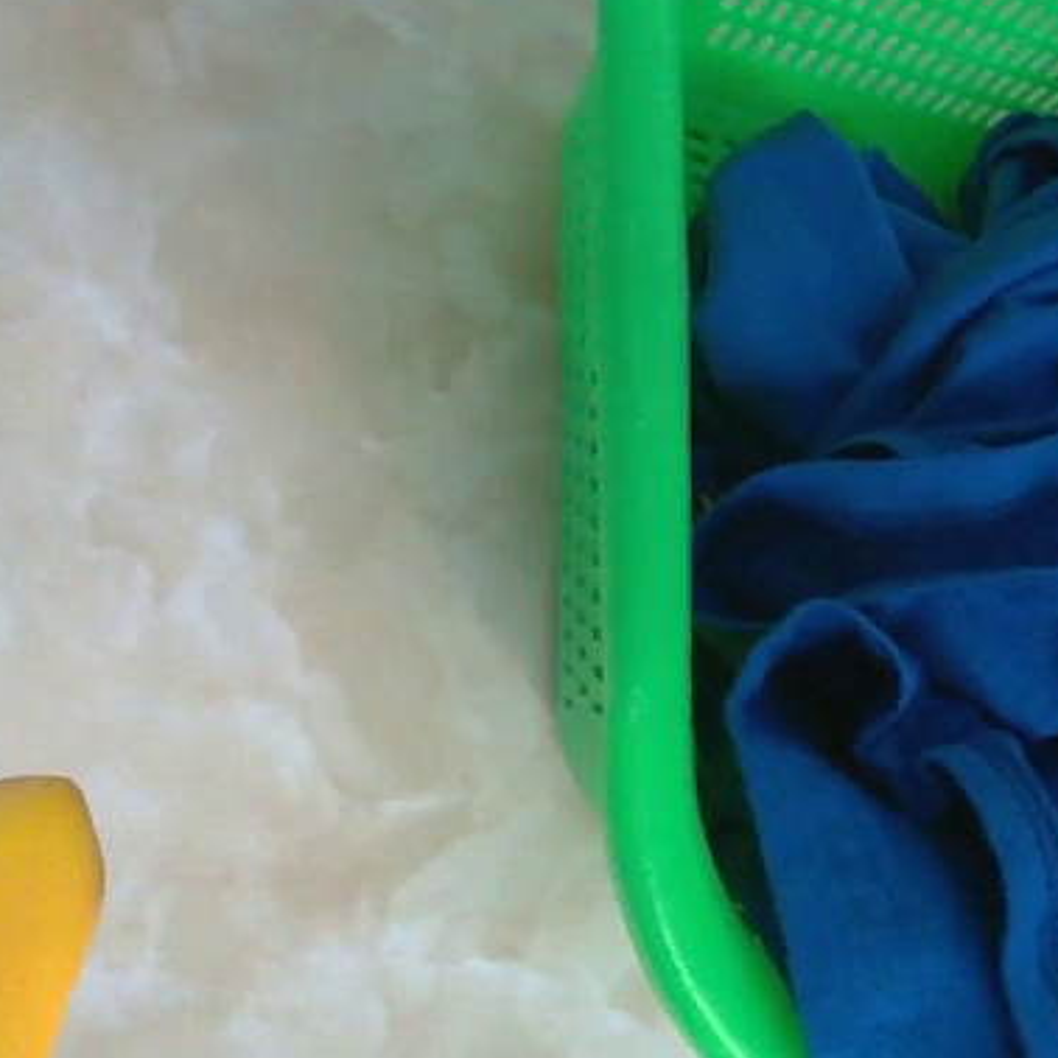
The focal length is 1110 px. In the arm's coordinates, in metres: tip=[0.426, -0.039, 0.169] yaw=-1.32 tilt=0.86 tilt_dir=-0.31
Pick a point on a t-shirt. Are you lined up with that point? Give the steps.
T-shirt: at (1017, 516)
Going straight down, the gripper lands at: (240, 765)
Offset right in the image ≈ 0.130 m
Offset up in the image ≈ 0.050 m
Image right, in the arm's axes = (cos(yaw), sin(yaw)) = (cos(-1.32), sin(-1.32)) = (0.248, -0.969)
Image up, in the arm's axes = (-sin(yaw), cos(yaw)) = (0.969, 0.248)
Move = offset right × image right + offset up × image up = 0.130 × (0.248, -0.969) + 0.050 × (0.969, 0.248) = (0.081, -0.114) m
New position = tip + move = (0.426, -0.039) + (0.081, -0.114) = (0.507, -0.153) m
Length of the move = √(0.081² + (-0.114)²) = 0.140 m
Lined up (within 0.02 m)? 0.140 ≥ 0.02, so no
